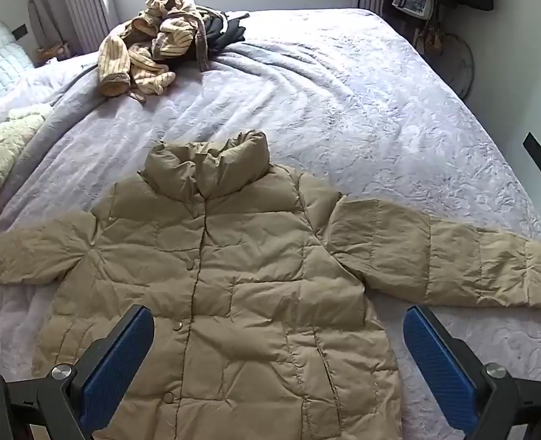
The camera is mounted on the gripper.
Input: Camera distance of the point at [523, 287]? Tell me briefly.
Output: Around 340 mm.
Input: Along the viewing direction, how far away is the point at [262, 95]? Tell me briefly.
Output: Its depth is about 727 mm.
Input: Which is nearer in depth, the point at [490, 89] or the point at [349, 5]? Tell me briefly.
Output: Looks like the point at [490, 89].
